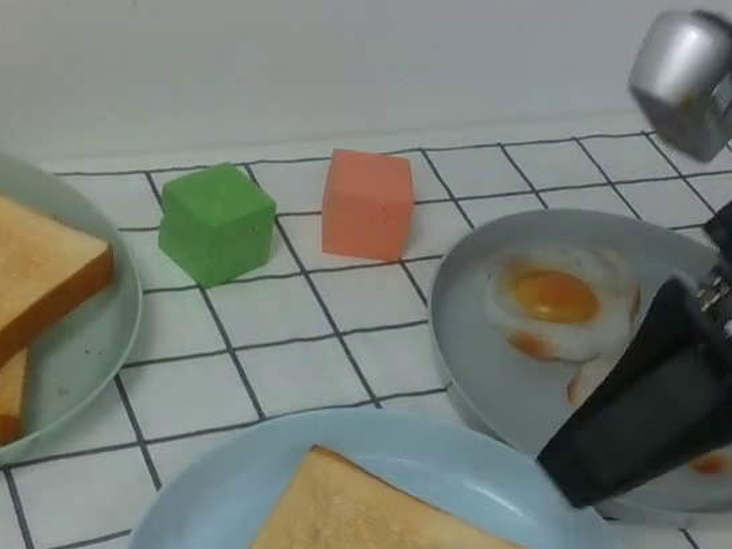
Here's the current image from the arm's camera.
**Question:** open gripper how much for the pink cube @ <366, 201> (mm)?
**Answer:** It measures about 41 millimeters.

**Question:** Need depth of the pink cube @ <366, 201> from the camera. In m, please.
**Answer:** Close to 0.565 meters.

